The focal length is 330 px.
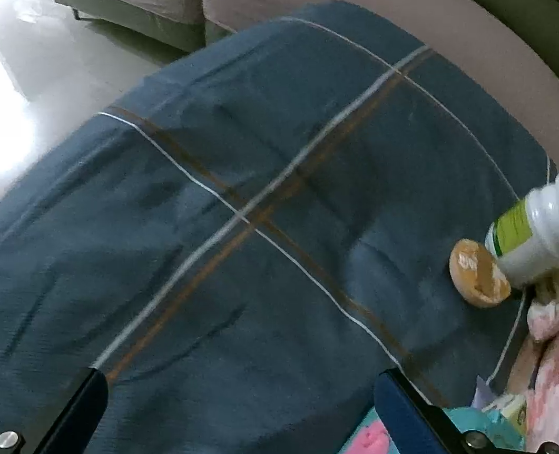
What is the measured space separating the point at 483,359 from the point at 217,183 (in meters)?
0.21

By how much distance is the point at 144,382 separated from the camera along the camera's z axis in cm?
13.4

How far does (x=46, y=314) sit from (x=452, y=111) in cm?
35.4

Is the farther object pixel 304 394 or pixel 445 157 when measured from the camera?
pixel 445 157

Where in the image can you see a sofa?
(441, 18)

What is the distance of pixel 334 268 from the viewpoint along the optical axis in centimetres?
18.1

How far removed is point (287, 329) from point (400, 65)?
27.2 cm

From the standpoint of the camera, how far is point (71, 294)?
0.464ft

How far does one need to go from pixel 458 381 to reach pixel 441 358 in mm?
22

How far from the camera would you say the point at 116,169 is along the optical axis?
178mm

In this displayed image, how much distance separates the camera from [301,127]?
209 mm

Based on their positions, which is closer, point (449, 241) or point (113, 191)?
point (113, 191)

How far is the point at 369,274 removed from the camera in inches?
7.25

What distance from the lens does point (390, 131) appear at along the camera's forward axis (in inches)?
8.96

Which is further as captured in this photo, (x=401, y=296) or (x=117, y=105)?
(x=117, y=105)

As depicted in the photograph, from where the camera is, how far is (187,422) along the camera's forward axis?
130mm

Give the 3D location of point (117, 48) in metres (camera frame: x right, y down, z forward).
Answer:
(-0.546, -0.677, 0.935)

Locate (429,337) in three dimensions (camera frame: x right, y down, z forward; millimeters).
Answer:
(92, 62, 172)

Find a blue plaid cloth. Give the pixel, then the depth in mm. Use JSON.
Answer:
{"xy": [219, 245], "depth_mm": 171}
